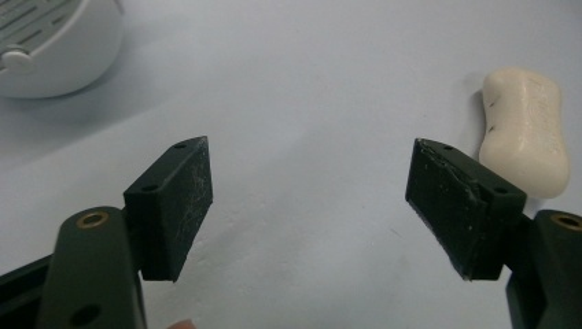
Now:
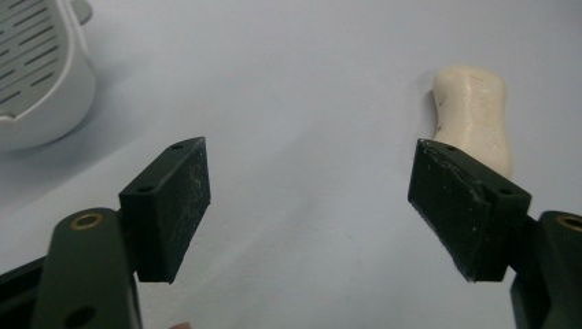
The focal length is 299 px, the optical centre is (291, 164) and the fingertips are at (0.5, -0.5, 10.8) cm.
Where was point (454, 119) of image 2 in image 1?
[510, 120]
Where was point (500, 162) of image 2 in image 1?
[558, 167]
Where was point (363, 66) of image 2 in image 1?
[409, 59]
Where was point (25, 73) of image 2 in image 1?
[46, 10]
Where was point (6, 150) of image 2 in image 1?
[12, 96]
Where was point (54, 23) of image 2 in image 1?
out of view
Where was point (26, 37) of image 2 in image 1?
out of view
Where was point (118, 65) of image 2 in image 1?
[151, 24]
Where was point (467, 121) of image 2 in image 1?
[526, 123]
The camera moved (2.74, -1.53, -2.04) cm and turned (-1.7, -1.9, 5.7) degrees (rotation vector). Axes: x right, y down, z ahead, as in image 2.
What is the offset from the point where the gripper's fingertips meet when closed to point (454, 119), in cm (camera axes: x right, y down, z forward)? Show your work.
In image 1: (510, 120)
Lens distortion: small
Corrected for the turn = (510, 120) rotated by (1.7, 1.9, -5.7) degrees = (521, 87)
Shift in x = 521 - 454 = 67 px
Pixels from centre = 521 - 291 = 230 px
Depth = (focal length * move right - pixels from centre * move ahead) / shift = (299 * 2.74 - 230 * (-2.04)) / 67 = (819.26 - (-469.2)) / 67 = 1288.46 / 67 = 19.2 cm
Right of the camera = (x - centre x) * depth / focal length = (454 - 291) * 19.2 / 299 = 10.5 cm
Down from the camera = (y - centre y) * depth / focal length = (119 - 164) * 19.2 / 299 = -2.9 cm
Offset = (right, down, depth) - fingertips = (10.5, -2.9, 19.2) - (0.5, -0.5, 10.8) = (10.0, -2.4, 8.4) cm
Between the fingers? no
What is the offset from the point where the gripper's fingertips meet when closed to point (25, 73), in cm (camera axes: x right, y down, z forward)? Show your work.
In image 1: (46, 10)
Lens distortion: small
Corrected for the turn = (46, 10) rotated by (1.7, 1.9, -5.7) degrees = (45, 27)
Shift in y = 27 - 73 = -46 px
Pixels from centre = 27 - 164 = -137 px
Depth = (focal length * move down - pixels from centre * move ahead) / shift = (299 * (-1.53) - (-137) * (-2.04)) / (-46) = (-457.47 - 279.48) / (-46) = -736.95 / (-46) = 16.0 cm
Right of the camera: about -14.4 cm
Down from the camera: about -5.0 cm
Offset = (right, down, depth) - fingertips = (-14.4, -5.0, 16.0) - (0.5, -0.5, 10.8) = (-14.9, -4.5, 5.2) cm
Between the fingers? no
